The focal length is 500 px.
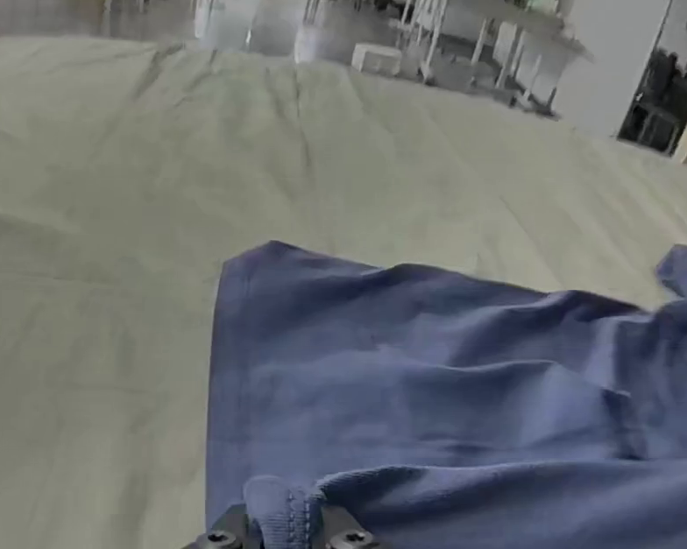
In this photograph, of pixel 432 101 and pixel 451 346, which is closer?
pixel 451 346

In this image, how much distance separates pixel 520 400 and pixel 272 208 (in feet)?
0.82

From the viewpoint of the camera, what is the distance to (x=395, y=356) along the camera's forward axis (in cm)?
28.0

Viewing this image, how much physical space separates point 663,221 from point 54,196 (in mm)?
808

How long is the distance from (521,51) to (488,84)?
49.2cm

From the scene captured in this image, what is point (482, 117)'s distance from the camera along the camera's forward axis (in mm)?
858

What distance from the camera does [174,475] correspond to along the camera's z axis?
20.0 centimetres

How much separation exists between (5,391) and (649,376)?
412 mm

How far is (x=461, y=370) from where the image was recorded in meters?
0.27

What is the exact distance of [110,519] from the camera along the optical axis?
175 mm

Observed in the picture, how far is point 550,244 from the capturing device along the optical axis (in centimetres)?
49.6

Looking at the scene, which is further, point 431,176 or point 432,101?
point 432,101

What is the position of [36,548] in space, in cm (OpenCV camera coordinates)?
(-12.0, 11.0, 15.3)

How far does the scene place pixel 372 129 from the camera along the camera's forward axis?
650 mm

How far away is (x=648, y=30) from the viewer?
2.33 metres

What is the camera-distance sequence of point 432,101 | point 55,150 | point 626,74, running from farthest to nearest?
point 626,74
point 432,101
point 55,150

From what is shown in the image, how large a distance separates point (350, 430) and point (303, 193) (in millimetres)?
260

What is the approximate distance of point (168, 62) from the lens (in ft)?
2.40

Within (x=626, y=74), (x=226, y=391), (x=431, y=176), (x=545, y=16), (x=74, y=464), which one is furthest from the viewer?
(x=545, y=16)

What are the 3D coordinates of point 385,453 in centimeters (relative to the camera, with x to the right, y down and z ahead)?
(2.1, 8.4, 22.6)

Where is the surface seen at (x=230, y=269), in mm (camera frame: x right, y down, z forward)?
(-72, -4, 315)

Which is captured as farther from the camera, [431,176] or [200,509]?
[431,176]

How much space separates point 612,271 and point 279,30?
412.2 centimetres
